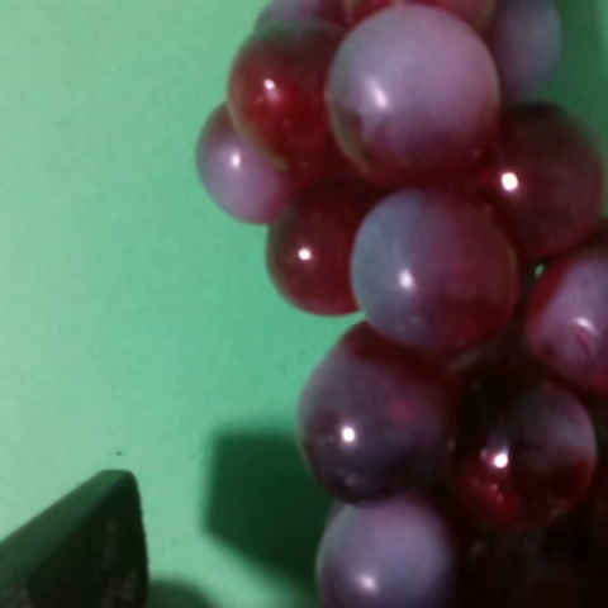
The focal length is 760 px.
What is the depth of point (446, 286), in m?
0.079
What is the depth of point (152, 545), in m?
0.135
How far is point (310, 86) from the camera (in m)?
0.092
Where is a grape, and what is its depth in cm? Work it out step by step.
Location: (443, 290)
Opposite edges: (404, 345), (465, 199)
Span in pixels = sqrt((465 - 404)^2 + (345 - 199)^2) = 158 px
Actual span ≈ 1.7 cm
Distance from the camera = focal length * actual span / span in pixels = 760 * 1.7 / 158 = 8.2 cm
